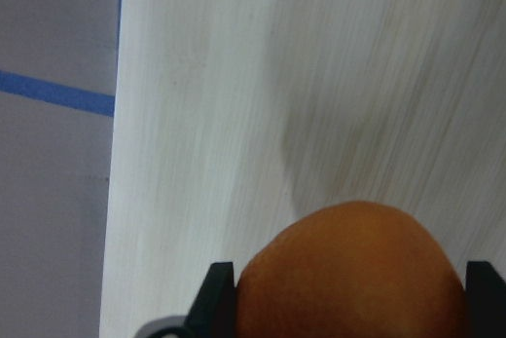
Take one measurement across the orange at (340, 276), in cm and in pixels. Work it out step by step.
Actual size ~ 7.5 cm
Edge pixels: (241, 276), (456, 276)
Size in the image = 456 - 241 = 215 px
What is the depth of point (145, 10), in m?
0.165
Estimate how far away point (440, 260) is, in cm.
15.9
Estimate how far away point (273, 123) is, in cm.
17.5
